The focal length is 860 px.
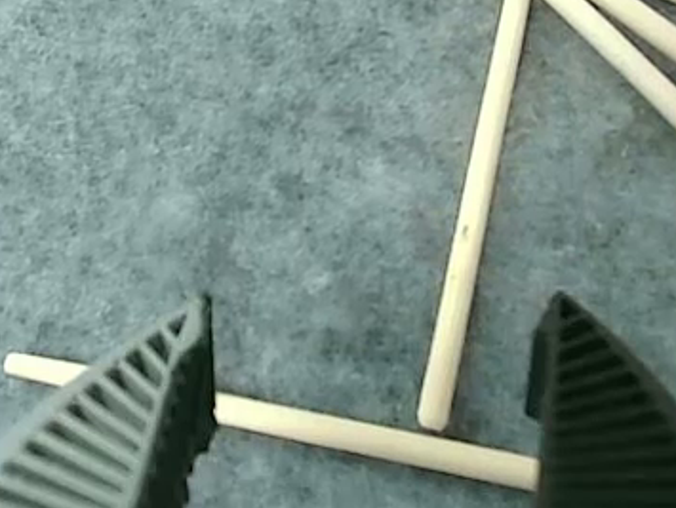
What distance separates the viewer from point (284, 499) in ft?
0.560

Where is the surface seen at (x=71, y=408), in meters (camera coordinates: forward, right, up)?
(0.102, -0.031, -0.018)

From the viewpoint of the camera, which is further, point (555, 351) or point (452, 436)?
point (452, 436)

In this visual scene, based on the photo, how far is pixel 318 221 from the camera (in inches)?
7.11

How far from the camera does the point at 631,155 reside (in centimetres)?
18.0

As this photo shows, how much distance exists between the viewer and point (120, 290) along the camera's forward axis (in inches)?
7.10

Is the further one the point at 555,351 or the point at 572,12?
the point at 572,12

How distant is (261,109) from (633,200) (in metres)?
0.080

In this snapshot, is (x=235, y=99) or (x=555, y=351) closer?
(x=555, y=351)

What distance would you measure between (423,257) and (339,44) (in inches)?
2.03

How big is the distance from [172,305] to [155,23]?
0.065 metres

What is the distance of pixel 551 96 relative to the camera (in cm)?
18.3

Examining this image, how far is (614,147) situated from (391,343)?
62 mm

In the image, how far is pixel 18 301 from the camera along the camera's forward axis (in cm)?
18.1

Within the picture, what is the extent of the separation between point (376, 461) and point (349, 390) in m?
0.014

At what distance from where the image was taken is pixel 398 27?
0.620ft

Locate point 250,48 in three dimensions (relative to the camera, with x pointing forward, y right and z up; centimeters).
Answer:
(19.0, -2.0, 4.6)

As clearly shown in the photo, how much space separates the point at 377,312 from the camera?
0.176m

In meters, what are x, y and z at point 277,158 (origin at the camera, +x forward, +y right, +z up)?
(0.184, -0.013, 0.021)

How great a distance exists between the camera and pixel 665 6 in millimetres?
186

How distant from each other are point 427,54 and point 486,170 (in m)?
0.030
